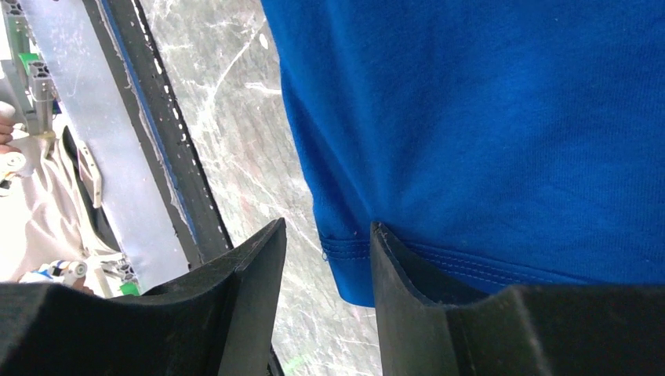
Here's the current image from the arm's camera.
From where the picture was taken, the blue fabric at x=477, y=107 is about 100 millimetres away.
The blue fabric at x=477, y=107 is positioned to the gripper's right.
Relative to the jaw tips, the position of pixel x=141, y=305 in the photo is lower.
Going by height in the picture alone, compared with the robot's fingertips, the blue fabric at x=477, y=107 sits higher.
